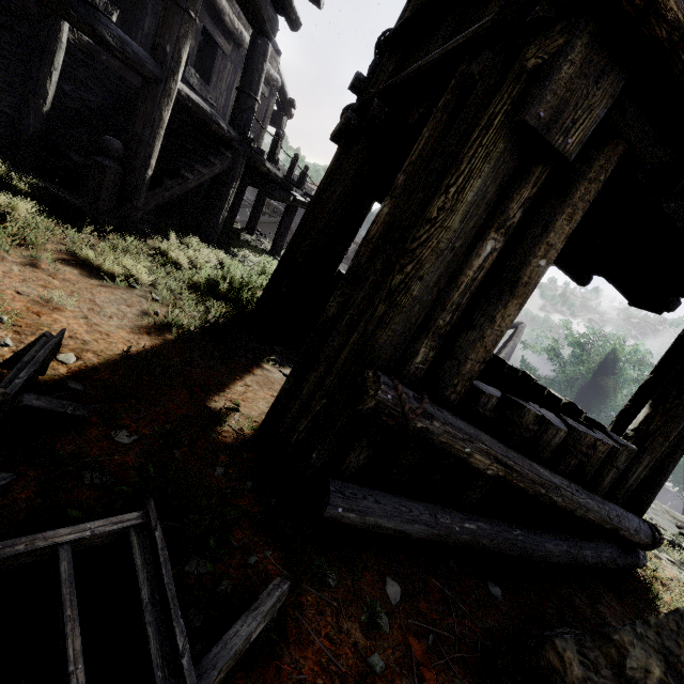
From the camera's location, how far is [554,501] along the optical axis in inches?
93.7

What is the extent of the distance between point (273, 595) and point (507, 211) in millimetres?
2035

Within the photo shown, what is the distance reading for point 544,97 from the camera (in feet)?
4.76

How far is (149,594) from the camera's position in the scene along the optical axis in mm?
1103

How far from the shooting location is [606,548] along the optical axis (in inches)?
118

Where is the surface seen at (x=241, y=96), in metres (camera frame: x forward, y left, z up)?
(6.91, 2.04, 4.95)

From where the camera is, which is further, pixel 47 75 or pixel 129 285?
pixel 47 75

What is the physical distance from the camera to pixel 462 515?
2287mm

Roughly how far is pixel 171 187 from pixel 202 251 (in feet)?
3.83

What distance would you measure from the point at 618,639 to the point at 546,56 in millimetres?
2707

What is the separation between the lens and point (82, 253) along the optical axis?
374 centimetres

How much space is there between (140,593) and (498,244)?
83.1 inches

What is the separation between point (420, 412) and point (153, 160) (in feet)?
19.2

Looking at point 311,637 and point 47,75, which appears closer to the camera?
point 311,637

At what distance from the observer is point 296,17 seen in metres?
6.88

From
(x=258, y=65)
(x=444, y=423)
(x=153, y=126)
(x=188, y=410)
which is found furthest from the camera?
(x=258, y=65)

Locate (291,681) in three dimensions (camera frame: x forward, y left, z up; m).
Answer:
(1.30, 0.19, -1.29)

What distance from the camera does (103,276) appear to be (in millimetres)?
3723

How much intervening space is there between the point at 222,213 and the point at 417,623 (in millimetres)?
7952

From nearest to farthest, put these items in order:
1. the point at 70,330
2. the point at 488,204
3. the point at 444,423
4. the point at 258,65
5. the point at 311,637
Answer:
the point at 311,637 < the point at 488,204 < the point at 444,423 < the point at 70,330 < the point at 258,65

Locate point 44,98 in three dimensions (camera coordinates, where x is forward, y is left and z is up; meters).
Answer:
(5.53, 4.81, 3.93)

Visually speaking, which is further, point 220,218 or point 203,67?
point 203,67

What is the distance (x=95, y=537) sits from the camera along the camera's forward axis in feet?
3.80
